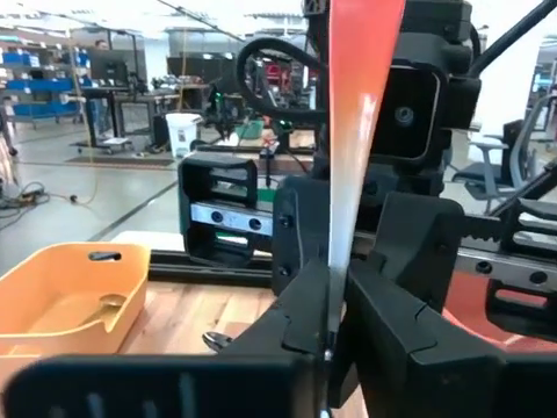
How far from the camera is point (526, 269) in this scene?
0.144 meters

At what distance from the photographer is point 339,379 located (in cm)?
9.6

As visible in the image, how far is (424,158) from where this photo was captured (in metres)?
0.164

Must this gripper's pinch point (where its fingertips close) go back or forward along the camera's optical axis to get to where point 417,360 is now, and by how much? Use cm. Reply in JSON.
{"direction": "back", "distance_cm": 5.4}

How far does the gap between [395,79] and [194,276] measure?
0.499m

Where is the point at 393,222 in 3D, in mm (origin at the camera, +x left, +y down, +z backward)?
(-44, 5, -139)

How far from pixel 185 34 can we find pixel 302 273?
207.15 inches

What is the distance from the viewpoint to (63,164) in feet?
16.206

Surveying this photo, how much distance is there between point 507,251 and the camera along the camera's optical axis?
0.496 feet

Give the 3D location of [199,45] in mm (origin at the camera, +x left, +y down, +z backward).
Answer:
(1018, -2105, -4935)

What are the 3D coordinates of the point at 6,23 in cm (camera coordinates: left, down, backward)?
(298.3, -203.5, -433.0)

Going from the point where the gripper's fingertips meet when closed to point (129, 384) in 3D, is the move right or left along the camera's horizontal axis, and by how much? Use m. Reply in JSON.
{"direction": "left", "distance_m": 0.032}

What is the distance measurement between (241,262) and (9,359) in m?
0.295

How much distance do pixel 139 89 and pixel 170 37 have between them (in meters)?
0.776

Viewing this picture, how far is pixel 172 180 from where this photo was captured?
14.162 feet

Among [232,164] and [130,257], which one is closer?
[232,164]

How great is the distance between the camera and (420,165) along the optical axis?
0.542ft

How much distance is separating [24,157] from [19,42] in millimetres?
1384

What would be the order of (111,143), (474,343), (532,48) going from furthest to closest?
1. (111,143)
2. (532,48)
3. (474,343)

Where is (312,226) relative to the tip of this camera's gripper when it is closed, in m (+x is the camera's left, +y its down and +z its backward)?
(0.004, -0.013, -0.036)

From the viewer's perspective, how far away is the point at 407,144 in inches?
6.44

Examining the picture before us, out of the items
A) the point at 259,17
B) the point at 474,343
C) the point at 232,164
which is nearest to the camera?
the point at 474,343

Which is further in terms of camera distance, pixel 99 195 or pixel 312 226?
pixel 99 195

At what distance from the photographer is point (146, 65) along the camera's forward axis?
4956 millimetres

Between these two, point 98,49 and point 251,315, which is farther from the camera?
point 98,49

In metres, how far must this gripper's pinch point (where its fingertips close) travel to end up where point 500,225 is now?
0.088

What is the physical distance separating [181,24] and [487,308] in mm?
5450
